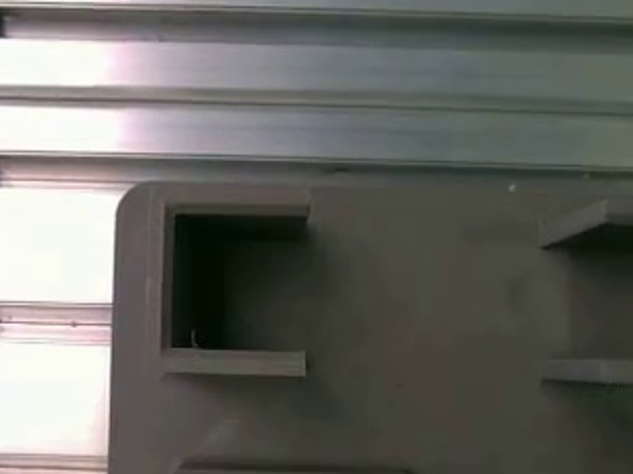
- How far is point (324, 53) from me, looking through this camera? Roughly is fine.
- 0.22 meters
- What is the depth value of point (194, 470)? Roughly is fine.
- 0.19 meters
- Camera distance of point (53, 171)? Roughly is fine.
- 0.21 meters
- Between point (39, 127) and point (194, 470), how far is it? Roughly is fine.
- 0.10 meters
